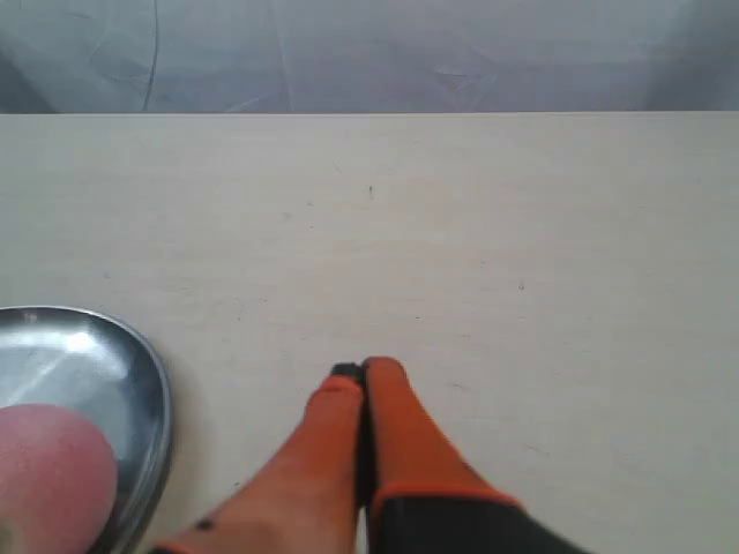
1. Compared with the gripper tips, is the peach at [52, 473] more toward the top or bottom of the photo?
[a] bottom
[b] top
a
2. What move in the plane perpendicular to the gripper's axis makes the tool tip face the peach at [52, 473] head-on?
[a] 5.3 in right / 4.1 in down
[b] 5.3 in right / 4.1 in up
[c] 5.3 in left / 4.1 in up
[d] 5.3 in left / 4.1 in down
d
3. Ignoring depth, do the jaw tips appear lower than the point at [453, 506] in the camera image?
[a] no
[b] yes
a
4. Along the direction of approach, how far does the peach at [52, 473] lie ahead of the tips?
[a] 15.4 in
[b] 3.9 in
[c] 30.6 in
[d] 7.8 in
b
